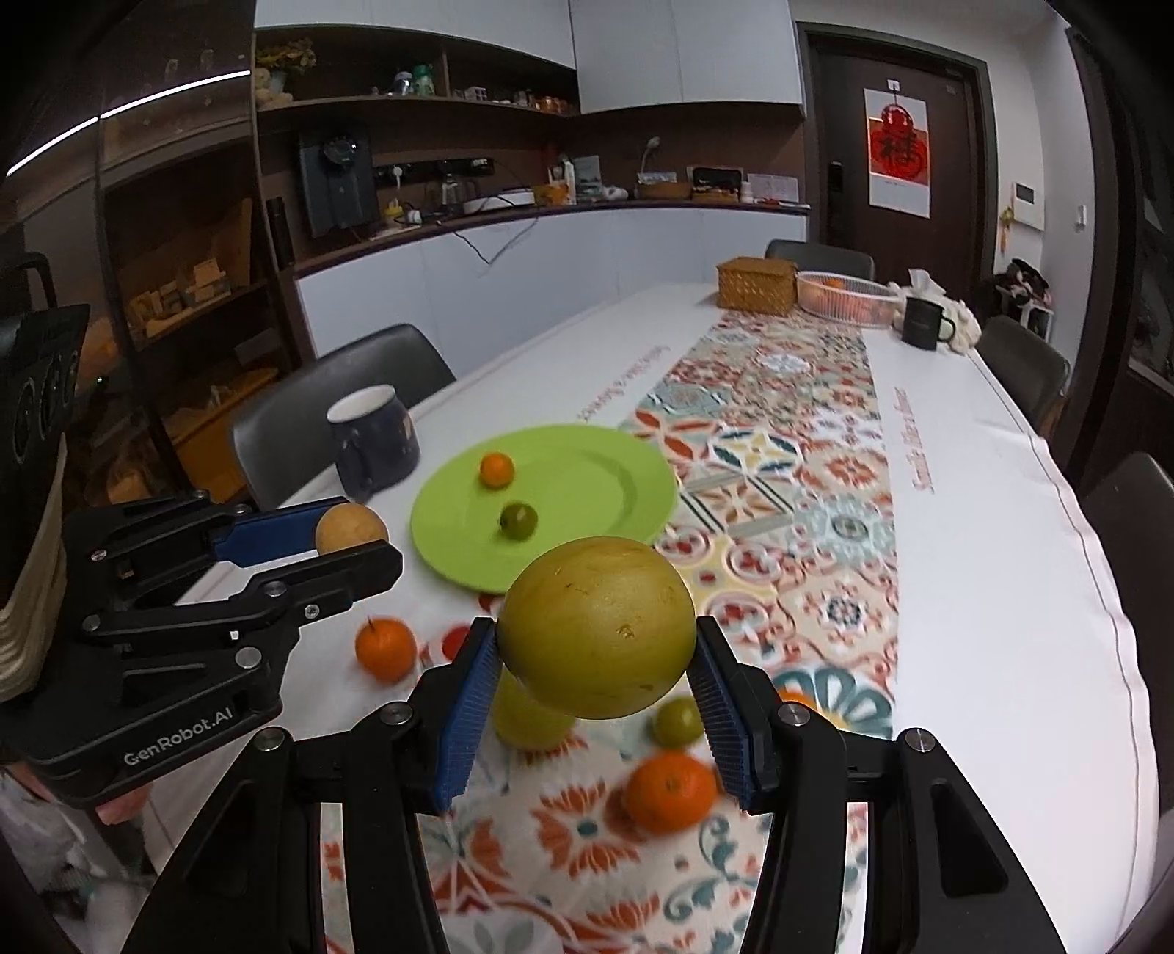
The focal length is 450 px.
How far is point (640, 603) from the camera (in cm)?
9.8
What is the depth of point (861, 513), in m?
0.340
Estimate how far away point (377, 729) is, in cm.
6.8
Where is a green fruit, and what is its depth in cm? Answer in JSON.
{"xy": [679, 726], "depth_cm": 20.0}
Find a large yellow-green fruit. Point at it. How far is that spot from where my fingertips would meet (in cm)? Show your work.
Where the fingertips would meet: at (597, 629), depth ≈ 12.9 cm
Large yellow-green fruit: at (596, 624), depth ≈ 9.6 cm
Ahead = object depth - fingertip depth = 9.6 - 12.9 = -3.3 cm
Right of the fingertips ≈ 0.0 cm
Down from the fingertips ≈ -1.1 cm
Total distance = √(ahead² + right² + down²) = √((-3.3)² + 0.0² + (-1.1)²) = 3.5 cm
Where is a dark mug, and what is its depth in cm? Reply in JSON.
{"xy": [376, 448], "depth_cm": 40.1}
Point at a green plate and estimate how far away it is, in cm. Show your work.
Position in the image: (593, 481)
Edge pixels: (414, 544), (663, 458)
Apparent size = √((663 - 414)² + (544 - 458)²) = 263 px
Actual size ≈ 21.8 cm
Depth = focal length · actual size / apparent size = 450 · 21.8 / 263 = 37.3 cm
